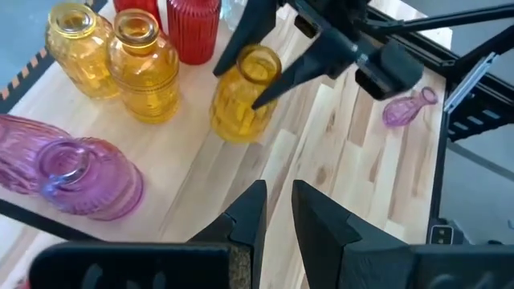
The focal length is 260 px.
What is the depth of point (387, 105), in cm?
56.8
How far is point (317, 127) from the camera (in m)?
0.54
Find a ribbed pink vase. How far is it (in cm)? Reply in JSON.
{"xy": [91, 185], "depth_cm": 18.3}
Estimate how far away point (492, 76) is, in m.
0.70
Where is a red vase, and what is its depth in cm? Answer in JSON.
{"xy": [193, 14], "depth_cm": 27.7}
